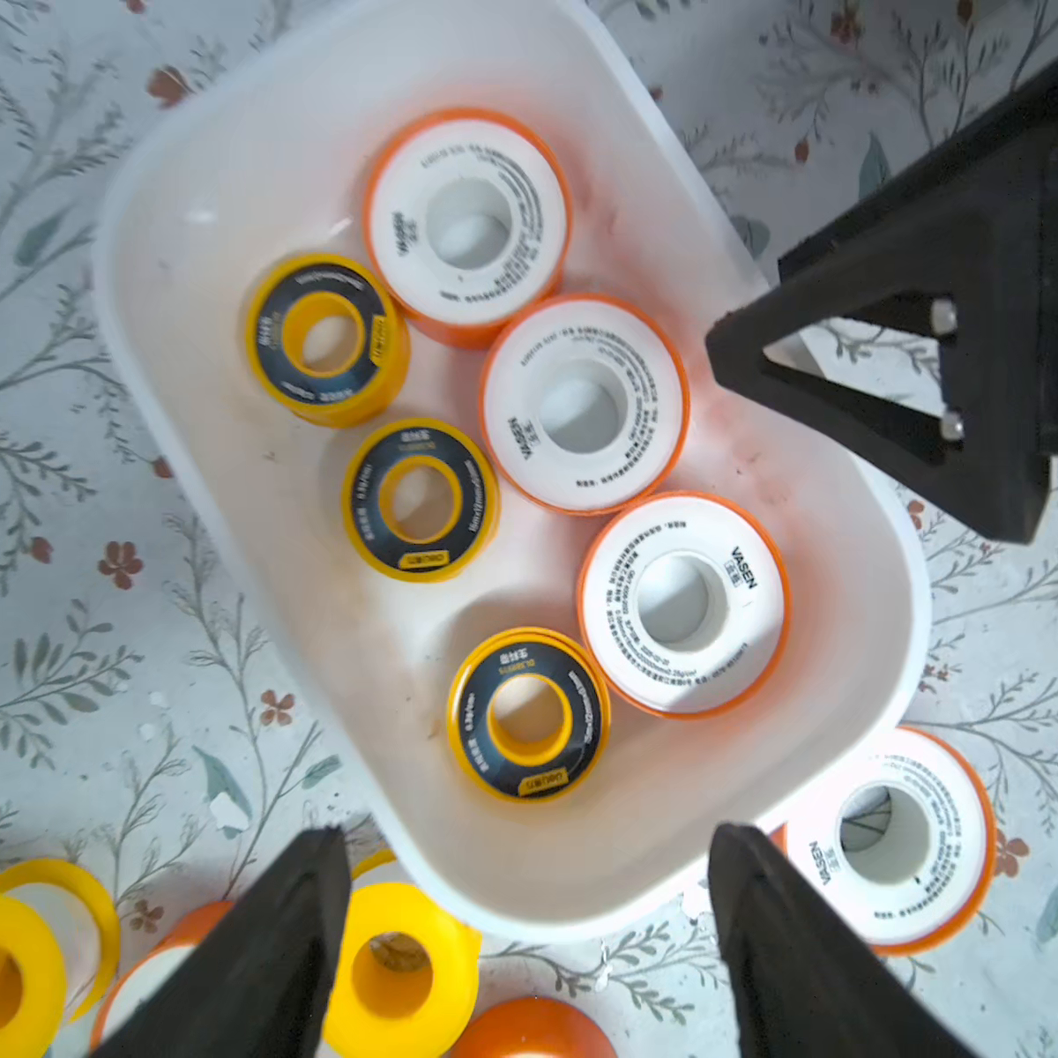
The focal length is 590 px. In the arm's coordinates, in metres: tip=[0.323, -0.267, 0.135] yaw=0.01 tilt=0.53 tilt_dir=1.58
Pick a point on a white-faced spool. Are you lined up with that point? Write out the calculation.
White-faced spool: at (581, 391)
Going straight down, the gripper lands at: (545, 693)
Gap right in the image ≈ 0.014 m
Gap up in the image ≈ 0.102 m
Image right, in the arm's axes = (cos(yaw), sin(yaw)) = (cos(0.01), sin(0.01)) = (1.000, 0.010)
Image up, in the arm's axes = (-sin(yaw), cos(yaw)) = (-0.010, 1.000)
Move = gap right × image right + gap up × image up = 0.014 × (1.000, 0.010) + 0.102 × (-0.010, 1.000) = (0.013, 0.102) m
Goal = tip + move = (0.323, -0.267) + (0.013, 0.102) = (0.336, -0.165) m
Distance to move = √(0.013² + 0.102²) = 0.103 m
Lined up (within 0.02 m)? 0.103 ≥ 0.02, so no
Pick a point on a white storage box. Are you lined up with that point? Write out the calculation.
White storage box: at (241, 189)
Going straight down, the gripper lands at: (545, 693)
Gap right in the image ≈ -0.097 m
Gap up in the image ≈ 0.159 m
Image right, in the arm's axes = (cos(yaw), sin(yaw)) = (cos(0.01), sin(0.01)) = (1.000, 0.010)
Image up, in the arm's axes = (-sin(yaw), cos(yaw)) = (-0.010, 1.000)
Move = gap right × image right + gap up × image up = -0.097 × (1.000, 0.010) + 0.159 × (-0.010, 1.000) = (-0.099, 0.158) m
Goal = tip + move = (0.323, -0.267) + (-0.099, 0.158) = (0.224, -0.109) m
Distance to move = √((-0.099)² + 0.158²) = 0.186 m
Lined up (within 0.02 m)? 0.186 ≥ 0.02, so no
